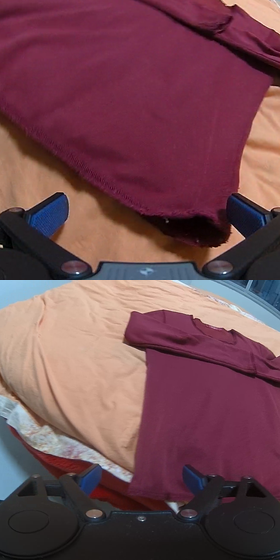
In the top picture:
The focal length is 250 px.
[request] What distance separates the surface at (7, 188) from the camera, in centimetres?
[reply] 19.4 centimetres.
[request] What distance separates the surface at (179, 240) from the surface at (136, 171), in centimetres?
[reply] 7.1 centimetres.
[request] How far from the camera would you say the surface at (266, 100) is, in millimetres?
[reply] 343 millimetres.
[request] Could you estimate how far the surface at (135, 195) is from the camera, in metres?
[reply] 0.208 metres.
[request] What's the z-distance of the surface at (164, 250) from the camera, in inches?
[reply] 7.8 inches.
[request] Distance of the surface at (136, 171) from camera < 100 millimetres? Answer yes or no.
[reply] No.
